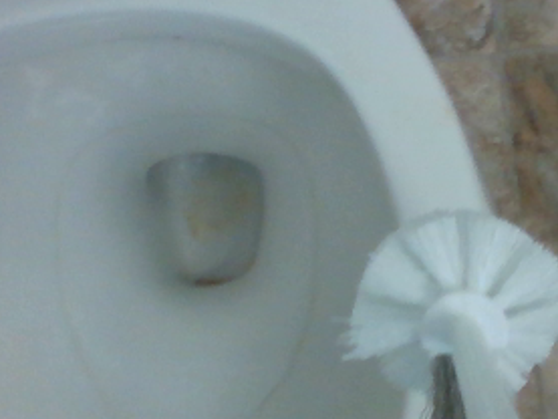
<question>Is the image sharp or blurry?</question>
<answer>somewhat blurry</answer>
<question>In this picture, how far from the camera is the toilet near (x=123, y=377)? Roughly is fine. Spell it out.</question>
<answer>Seventy-six centimetres.</answer>
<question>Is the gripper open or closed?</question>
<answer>closed on the brush handle</answer>
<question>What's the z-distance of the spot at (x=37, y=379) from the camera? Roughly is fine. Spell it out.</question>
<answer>Seventy-three centimetres.</answer>
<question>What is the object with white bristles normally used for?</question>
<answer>scrubbing toilets</answer>
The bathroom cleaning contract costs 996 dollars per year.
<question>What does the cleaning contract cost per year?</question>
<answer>996 dollars</answer>
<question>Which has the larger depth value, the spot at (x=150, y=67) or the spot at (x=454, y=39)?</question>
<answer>The spot at (x=454, y=39).</answer>
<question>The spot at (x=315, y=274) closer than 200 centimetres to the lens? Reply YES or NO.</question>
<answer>YES.</answer>
